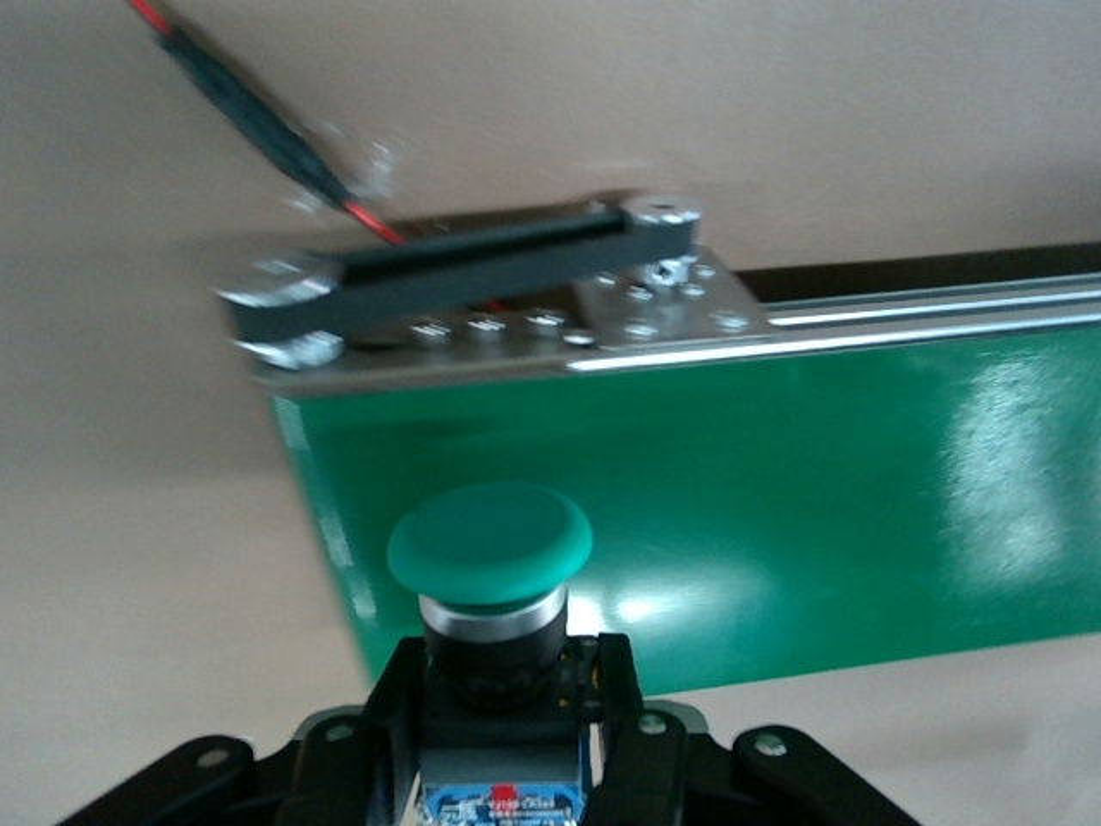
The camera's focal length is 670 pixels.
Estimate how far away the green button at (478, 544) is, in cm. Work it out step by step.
True size ≈ 3.9 cm
Endpoints: (387, 553), (591, 534)
Size in the image = √((591 − 387)² + (553 − 534)²) = 205 px
Depth = focal length × true size ÷ size in the image = 670 × 3.9 ÷ 205 = 12.7 cm
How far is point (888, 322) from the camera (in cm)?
17.9
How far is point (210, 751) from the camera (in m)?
0.11
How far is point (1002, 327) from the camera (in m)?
0.18
